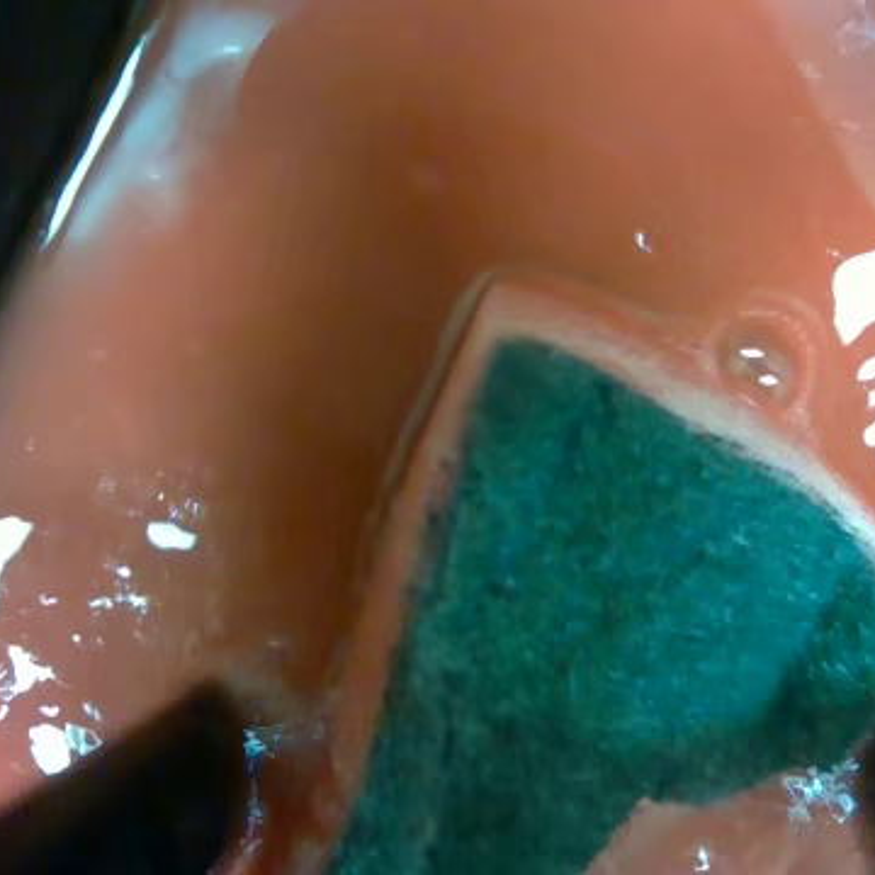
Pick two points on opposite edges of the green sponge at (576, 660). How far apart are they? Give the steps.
Physical size ≈ 4.7 cm
Edge pixels: (414, 599), (839, 760)
Apparent size = √((839 − 414)² + (760 − 599)²) = 454 px
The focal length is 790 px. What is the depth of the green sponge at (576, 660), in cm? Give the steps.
Distance from the camera = focal length × physical size ÷ apparent size = 790 × 4.7 ÷ 454 = 8.2 cm
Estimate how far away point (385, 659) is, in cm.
8.0
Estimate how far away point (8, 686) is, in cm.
9.0
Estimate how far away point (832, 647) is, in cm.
7.8
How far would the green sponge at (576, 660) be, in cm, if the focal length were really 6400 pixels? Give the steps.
Distance from the camera = focal length × physical size ÷ apparent size = 6400 × 4.7 ÷ 454 = 66.3 cm
